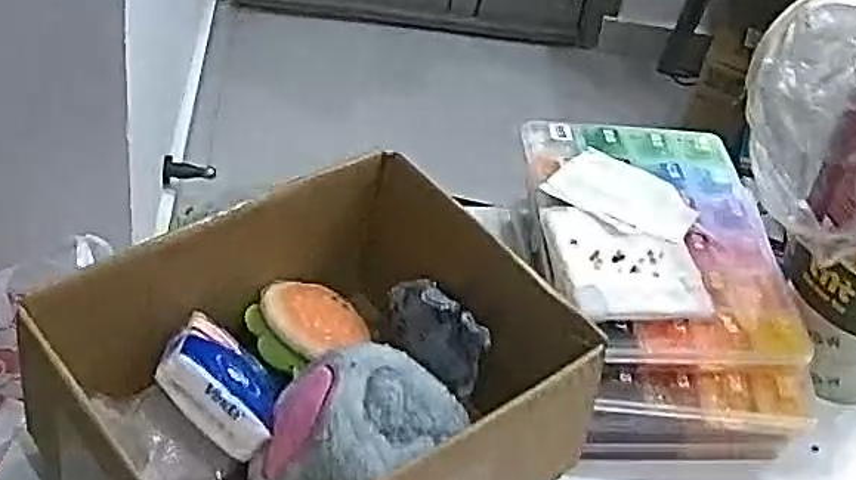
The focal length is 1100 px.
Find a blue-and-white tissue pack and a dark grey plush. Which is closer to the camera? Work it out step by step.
Blue-and-white tissue pack: pixel (219, 387), depth ~ 44.8 cm
Dark grey plush: pixel (441, 328), depth ~ 51.7 cm
Depths: 44.8 < 51.7
Closer to the camera: blue-and-white tissue pack
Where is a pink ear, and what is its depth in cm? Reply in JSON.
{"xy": [299, 414], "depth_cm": 45.1}
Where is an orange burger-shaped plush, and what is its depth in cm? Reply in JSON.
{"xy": [308, 321], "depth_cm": 51.8}
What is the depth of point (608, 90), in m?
2.038
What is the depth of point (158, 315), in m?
0.503
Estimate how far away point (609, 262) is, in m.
0.539
